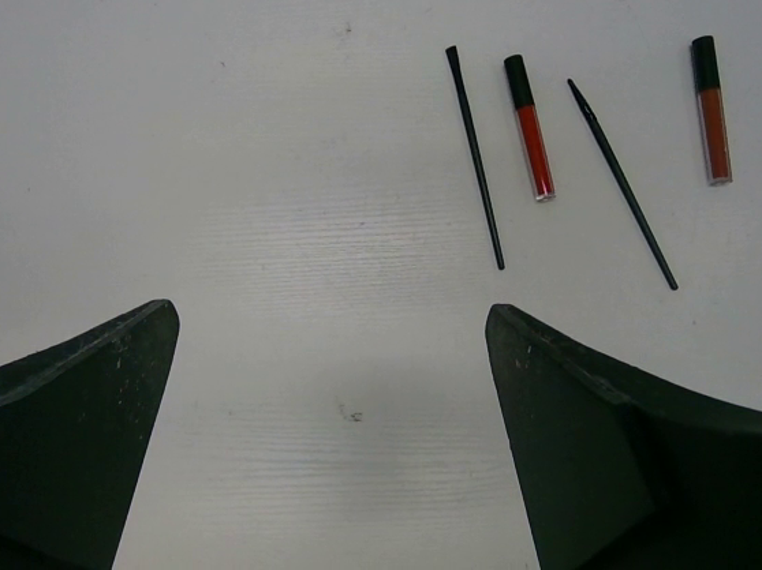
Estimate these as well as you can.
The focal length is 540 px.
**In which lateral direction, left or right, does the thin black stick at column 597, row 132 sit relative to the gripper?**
right

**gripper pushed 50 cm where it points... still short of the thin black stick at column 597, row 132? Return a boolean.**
false

